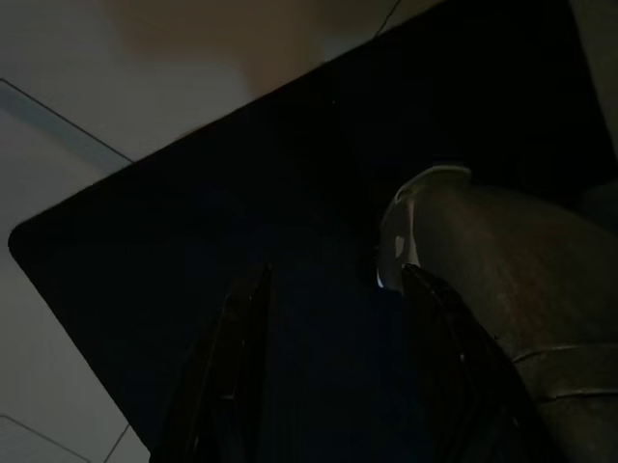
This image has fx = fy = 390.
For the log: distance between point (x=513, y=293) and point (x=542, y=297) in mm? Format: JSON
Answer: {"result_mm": 7}
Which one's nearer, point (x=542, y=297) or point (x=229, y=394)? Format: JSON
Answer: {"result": "point (x=229, y=394)"}
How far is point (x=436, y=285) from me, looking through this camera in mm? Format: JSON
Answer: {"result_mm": 93}
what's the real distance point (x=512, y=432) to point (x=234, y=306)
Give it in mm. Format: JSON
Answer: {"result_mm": 56}
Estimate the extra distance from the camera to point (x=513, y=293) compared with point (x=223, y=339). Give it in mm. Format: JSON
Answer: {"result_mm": 30}
